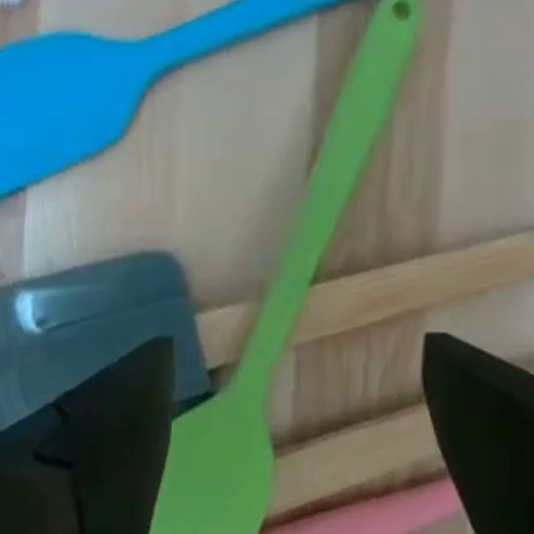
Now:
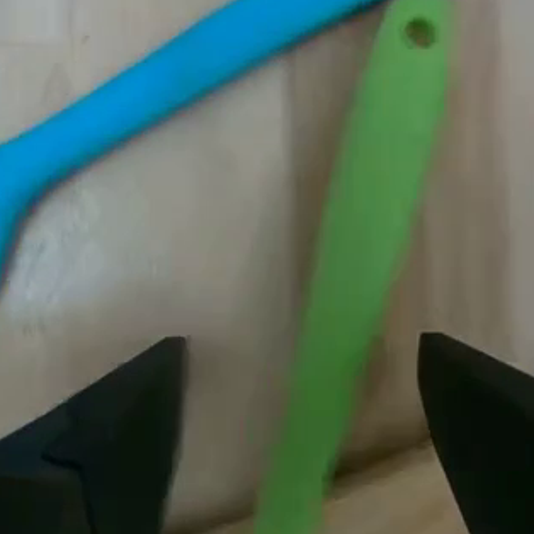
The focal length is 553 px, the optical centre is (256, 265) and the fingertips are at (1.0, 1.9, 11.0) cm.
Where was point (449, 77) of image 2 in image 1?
[417, 43]
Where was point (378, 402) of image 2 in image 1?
[349, 238]
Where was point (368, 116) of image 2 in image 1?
[365, 57]
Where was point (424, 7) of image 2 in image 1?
out of view
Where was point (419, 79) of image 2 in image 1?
[398, 38]
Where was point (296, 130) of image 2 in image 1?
[320, 62]
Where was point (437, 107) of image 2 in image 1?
[408, 58]
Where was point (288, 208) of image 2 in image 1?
[308, 114]
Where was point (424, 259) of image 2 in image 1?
[389, 156]
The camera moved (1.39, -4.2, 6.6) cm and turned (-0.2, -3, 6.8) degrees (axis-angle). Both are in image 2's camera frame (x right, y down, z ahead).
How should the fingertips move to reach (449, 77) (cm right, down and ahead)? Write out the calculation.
Same point in image 1: (417, 43)
Lens distortion: small
Corrected for the turn = (417, 43) rotated by (0.2, 3, -6.8) degrees = (421, 18)
Disparity in y = 18 - 77 = -59 px
Pixels from centre = 18 - 265 = -247 px
Depth = (focal length * move down - pixels from centre * move ahead) / disparity = (553 * (-4.2) - (-247) * 6.6) / (-59) = (-2322.6 - (-1630.2)) / (-59) = -692.4 / (-59) = 11.7 cm
Right of the camera = (x - centre x) * depth / focal length = (449 - 256) * 11.7 / 553 = 4.1 cm
Down from the camera = (y - centre y) * depth / focal length = (77 - 265) * 11.7 / 553 = -4.0 cm
Offset = (right, down, depth) - fingertips = (4.1, -4.0, 11.7) - (1.0, 1.9, 11.0) = (3.1, -5.9, 0.7) cm
Between the fingers? no
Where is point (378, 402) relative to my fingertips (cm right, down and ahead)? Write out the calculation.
Same point in image 1: (349, 238)
Lens distortion: small
Corrected for the turn = (349, 238) rotated by (0.2, 3, -6.8) degrees = (375, 223)
Disparity in y = 223 - 402 = -179 px
Pixels from centre = 223 - 265 = -42 px
Depth = (focal length * move down - pixels from centre * move ahead) / disparity = (553 * (-4.2) - (-42) * 6.6) / (-179) = (-2322.6 - (-277.2)) / (-179) = -2045.4 / (-179) = 11.4 cm
Right of the camera = (x - centre x) * depth / focal length = (378 - 256) * 11.4 / 553 = 2.5 cm
Down from the camera = (y - centre y) * depth / focal length = (402 - 265) * 11.4 / 553 = 2.8 cm
Offset = (right, down, depth) - fingertips = (2.5, 2.8, 11.4) - (1.0, 1.9, 11.0) = (1.5, 0.9, 0.4) cm
Between the fingers? maybe
